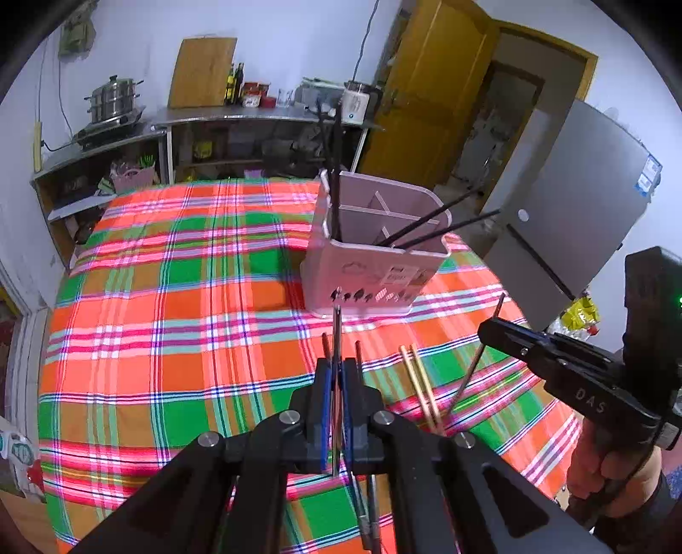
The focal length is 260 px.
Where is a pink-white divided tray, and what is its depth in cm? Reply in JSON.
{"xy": [380, 281], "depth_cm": 28.8}
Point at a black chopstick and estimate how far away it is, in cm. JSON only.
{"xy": [413, 226], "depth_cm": 24.9}
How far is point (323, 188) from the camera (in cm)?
24.8
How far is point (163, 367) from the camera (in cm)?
21.3
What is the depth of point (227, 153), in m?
1.256
